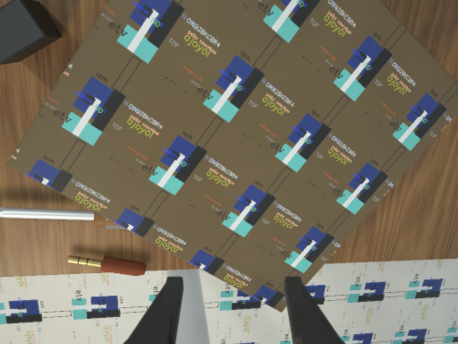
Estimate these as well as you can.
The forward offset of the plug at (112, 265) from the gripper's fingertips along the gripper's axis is 13 centimeters.
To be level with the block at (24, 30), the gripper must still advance 13 centimeters.
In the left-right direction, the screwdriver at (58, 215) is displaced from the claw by 14 centimeters left.
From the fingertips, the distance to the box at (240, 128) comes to 11 centimeters.
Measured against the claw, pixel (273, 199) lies right.
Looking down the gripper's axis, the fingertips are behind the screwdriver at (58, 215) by 13 centimeters.
